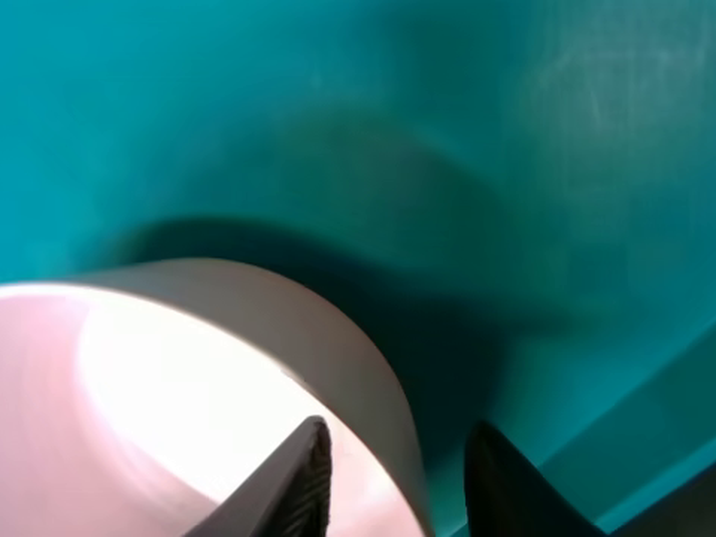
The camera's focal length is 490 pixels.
Pixel (385, 293) appears at a camera distance of 118 mm.
Judging by eye, pixel (94, 416) is 125 mm from the camera.
The distance of the teal serving tray at (521, 149) from the bowl at (146, 390) is about 105 mm.
